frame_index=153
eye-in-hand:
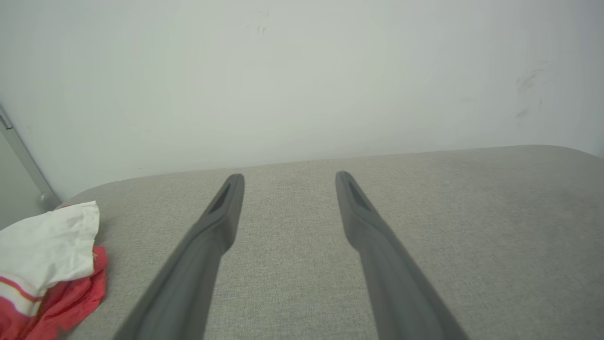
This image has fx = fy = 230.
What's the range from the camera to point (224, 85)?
55.1 centimetres
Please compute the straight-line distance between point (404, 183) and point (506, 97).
55.4 centimetres
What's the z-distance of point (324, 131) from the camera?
62.8 centimetres
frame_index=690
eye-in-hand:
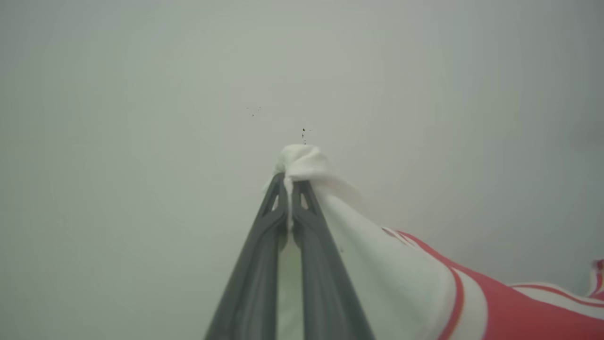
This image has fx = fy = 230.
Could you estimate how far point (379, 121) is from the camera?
41.9 centimetres
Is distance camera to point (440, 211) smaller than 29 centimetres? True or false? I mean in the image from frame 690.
False
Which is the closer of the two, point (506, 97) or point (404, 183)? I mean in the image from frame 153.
Point (404, 183)
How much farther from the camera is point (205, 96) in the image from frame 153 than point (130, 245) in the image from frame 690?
19.3 centimetres
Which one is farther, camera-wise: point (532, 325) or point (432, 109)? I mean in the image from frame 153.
Point (432, 109)
